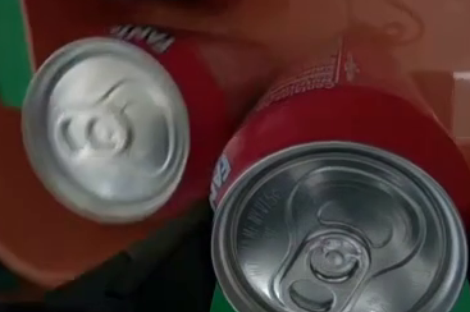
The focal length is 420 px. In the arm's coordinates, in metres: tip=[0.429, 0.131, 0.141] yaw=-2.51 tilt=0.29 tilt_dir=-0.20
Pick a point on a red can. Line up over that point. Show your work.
Red can: pixel (341, 239)
Going straight down, the gripper lands at: (330, 218)
Gap right in the picture: about 0.005 m
Gap up in the picture: about 0.004 m
Picture right, in the arm's axes = (cos(yaw), sin(yaw)) = (cos(-2.51), sin(-2.51)) = (-0.807, -0.590)
Picture up, in the arm's axes = (-sin(yaw), cos(yaw)) = (0.590, -0.807)
Move = gap right * picture right + gap up * picture up = 0.005 * (-0.807, -0.590) + 0.004 * (0.590, -0.807) = (-0.002, -0.006) m
New position = tip + move = (0.429, 0.131) + (-0.002, -0.006) = (0.427, 0.125) m
Distance to move = sqrt((-0.002)^2 + (-0.006)^2) = 0.006 m
Lined up already (within 0.02 m)? 0.006 < 0.02, so yes
